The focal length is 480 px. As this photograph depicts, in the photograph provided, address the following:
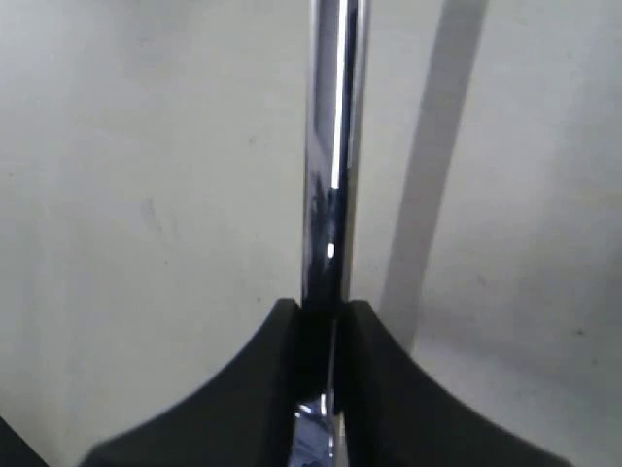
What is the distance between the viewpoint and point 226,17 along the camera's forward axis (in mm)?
158

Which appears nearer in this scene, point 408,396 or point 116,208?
point 408,396

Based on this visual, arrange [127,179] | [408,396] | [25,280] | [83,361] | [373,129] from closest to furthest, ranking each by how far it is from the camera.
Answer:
[408,396]
[373,129]
[127,179]
[83,361]
[25,280]

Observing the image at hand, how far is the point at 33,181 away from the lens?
0.800ft

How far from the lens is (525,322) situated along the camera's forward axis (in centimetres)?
11.3

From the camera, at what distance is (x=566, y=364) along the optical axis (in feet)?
0.358

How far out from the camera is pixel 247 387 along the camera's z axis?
0.075m

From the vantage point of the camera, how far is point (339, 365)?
0.358 feet

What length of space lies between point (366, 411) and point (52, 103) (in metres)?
0.213

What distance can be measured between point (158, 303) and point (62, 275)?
0.245 ft

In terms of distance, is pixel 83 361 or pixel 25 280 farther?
pixel 25 280

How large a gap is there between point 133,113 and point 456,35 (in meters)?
0.128

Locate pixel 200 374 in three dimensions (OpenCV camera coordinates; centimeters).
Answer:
(-4.2, 6.1, 18.4)

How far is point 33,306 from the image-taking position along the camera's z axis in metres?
0.261

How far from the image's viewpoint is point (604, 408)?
0.346 feet

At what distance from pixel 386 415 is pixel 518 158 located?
7.0cm

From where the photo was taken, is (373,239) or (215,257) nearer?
(373,239)

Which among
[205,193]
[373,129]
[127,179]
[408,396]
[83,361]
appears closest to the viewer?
[408,396]

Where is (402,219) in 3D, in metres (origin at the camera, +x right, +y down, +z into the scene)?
(0.025, 0.001, 0.129)

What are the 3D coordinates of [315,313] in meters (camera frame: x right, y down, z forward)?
(0.001, 0.022, 0.105)

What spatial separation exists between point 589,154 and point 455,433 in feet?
0.230

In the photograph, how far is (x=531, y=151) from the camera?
0.358 ft

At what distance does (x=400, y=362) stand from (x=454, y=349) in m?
0.044
